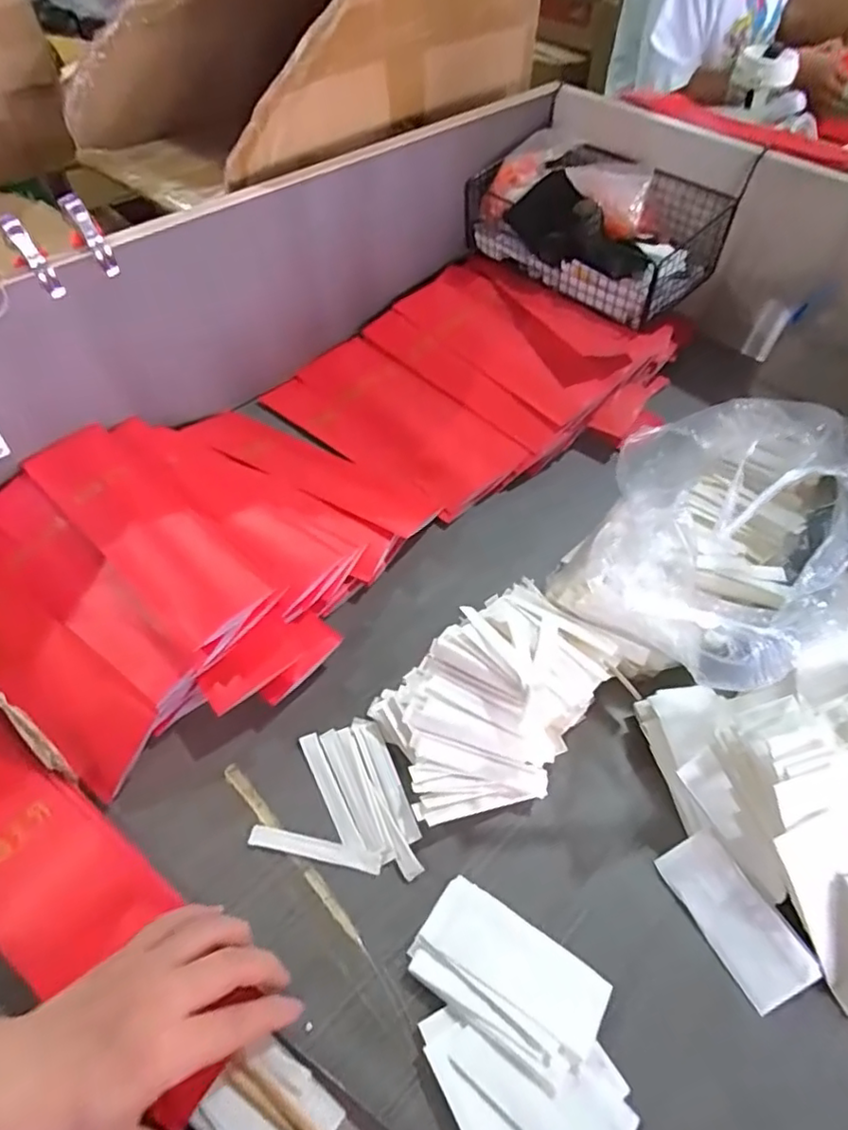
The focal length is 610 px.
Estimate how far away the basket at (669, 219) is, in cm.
71.8
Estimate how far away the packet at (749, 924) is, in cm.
38.7
